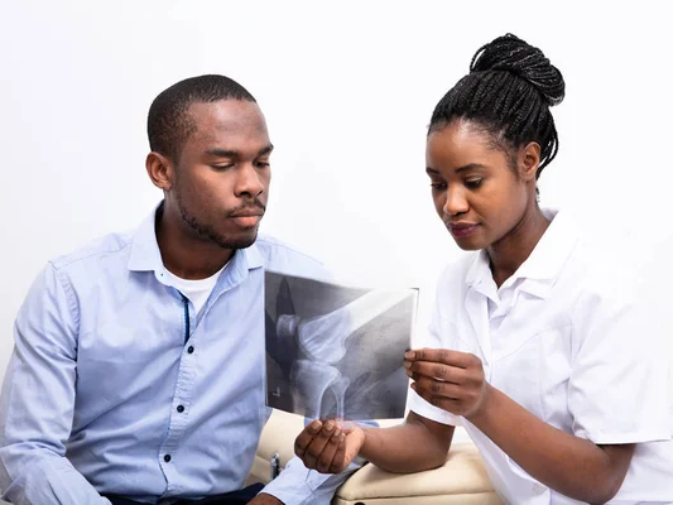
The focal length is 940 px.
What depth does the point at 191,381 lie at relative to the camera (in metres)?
1.73

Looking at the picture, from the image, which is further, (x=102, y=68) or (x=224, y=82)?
(x=102, y=68)

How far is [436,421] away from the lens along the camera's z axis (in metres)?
1.70

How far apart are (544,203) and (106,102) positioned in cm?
121

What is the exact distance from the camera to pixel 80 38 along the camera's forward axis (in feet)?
7.30

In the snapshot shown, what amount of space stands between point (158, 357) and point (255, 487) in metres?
0.32

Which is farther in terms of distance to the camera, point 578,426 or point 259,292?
point 259,292

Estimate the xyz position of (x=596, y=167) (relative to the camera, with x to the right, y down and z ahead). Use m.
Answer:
(0.73, -0.24, 2.64)

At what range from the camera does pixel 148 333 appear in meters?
1.71

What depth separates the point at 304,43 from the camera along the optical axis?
8.08ft

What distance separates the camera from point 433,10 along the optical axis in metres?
2.54

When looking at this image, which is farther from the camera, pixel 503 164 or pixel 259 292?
pixel 259 292

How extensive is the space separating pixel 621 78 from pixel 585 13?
209 mm

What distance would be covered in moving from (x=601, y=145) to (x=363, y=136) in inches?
26.9

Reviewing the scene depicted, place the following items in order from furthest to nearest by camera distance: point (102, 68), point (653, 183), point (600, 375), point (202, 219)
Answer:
point (653, 183) → point (102, 68) → point (202, 219) → point (600, 375)

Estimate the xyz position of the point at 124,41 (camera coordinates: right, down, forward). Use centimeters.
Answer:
(-51, -51, 227)

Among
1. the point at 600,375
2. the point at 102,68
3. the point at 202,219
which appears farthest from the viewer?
the point at 102,68

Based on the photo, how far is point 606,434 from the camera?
1436 mm

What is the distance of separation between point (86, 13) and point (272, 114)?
52 centimetres

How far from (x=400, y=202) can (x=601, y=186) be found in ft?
1.91

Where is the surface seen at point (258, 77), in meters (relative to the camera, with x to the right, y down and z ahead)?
(-0.20, -0.45, 2.41)

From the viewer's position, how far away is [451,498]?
170 cm

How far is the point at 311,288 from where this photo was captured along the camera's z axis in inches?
59.7
